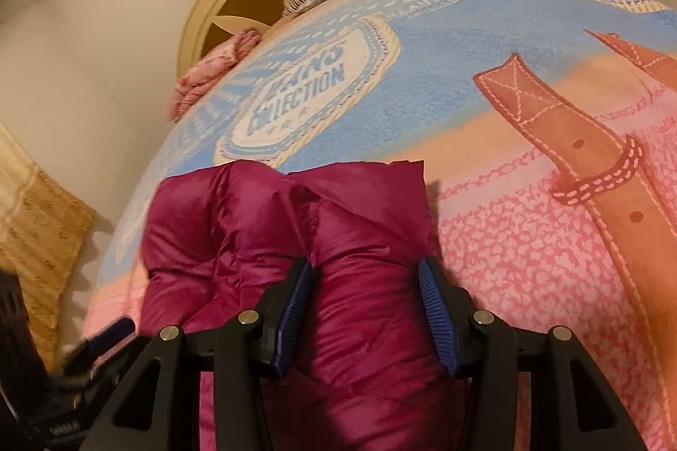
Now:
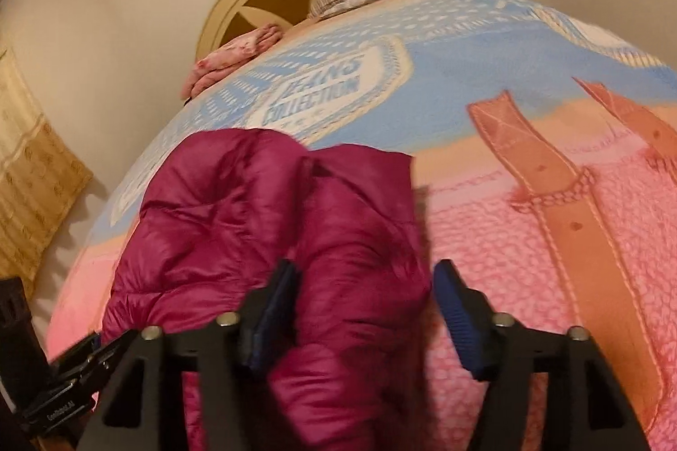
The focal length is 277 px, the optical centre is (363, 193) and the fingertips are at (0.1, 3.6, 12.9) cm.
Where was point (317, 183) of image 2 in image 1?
[310, 209]
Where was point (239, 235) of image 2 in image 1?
[234, 284]
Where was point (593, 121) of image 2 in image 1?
[622, 78]
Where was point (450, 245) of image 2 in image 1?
[487, 261]
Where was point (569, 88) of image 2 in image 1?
[583, 43]
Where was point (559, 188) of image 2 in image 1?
[606, 167]
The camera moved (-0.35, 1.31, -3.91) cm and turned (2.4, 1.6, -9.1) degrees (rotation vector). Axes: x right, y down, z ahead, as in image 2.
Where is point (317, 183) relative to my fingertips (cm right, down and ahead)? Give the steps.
Same point in image 1: (310, 209)
Lens distortion: small
With the camera's turn undone = (310, 209) rotated by (-2.4, -1.6, 9.1) degrees = (299, 211)
Parallax in y = 211 - 183 = 28 px
Pixels from centre = 211 - 193 = 18 px
Depth = (focal length * move down - pixels from centre * move ahead) / parallax = (277 * 1.31 - 18 * (-3.91)) / 28 = (362.87 - (-70.38)) / 28 = 433.25 / 28 = 15.5 cm
Right of the camera = (x - centre x) * depth / focal length = (317 - 363) * 15.5 / 277 = -2.6 cm
Down from the camera = (y - centre y) * depth / focal length = (183 - 193) * 15.5 / 277 = -0.6 cm
From the fingertips = (right, down, depth) - fingertips = (-2.6, -0.6, 15.5) - (0.1, 3.6, 12.9) = (-2.7, -4.2, 2.6) cm
Between the fingers? no
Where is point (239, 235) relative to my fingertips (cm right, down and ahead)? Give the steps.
Same point in image 1: (234, 284)
Lens distortion: too large to triangulate
Estimated depth: about 14.4 cm
Right of the camera: about -7.0 cm
Down from the camera: about 2.4 cm
From the fingertips = (right, down, depth) - fingertips = (-7.0, 2.4, 14.4) - (0.1, 3.6, 12.9) = (-7.1, -1.2, 1.5) cm
Between the fingers? no
